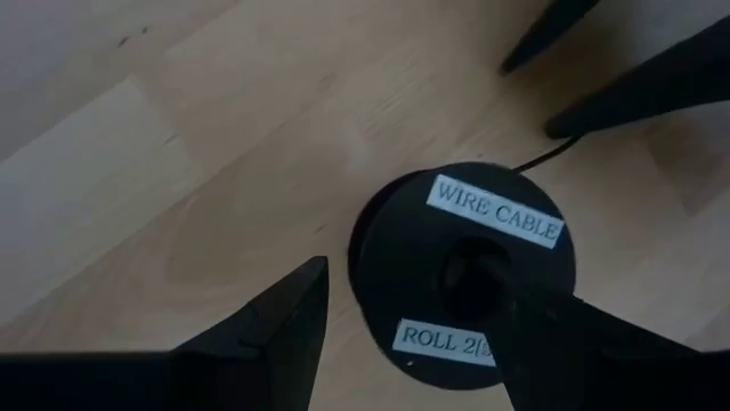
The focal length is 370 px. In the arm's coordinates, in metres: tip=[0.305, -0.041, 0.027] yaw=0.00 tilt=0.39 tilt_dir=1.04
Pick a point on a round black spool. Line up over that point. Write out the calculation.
Round black spool: at (422, 283)
Spot straight below the gripper: (401, 273)
Error right in the picture ≈ 0.004 m
Error up in the picture ≈ -0.002 m
Picture right, in the arm's axes = (cos(yaw), sin(yaw)) = (cos(0.00), sin(0.00)) = (1.000, 0.000)
Picture up, in the arm's axes = (-sin(yaw), cos(yaw)) = (0.000, 1.000)
Move = error right × picture right + error up × picture up = 0.004 × (1.000, 0.000) + (-0.002) × (0.000, 1.000) = (0.004, -0.002) m
Target = tip + move = (0.305, -0.041) + (0.004, -0.002) = (0.309, -0.043) m
Distance to move = √(0.004² + (-0.002)²) = 0.004 m
Already lined up (within 0.02 m)? 0.004 < 0.02, so yes
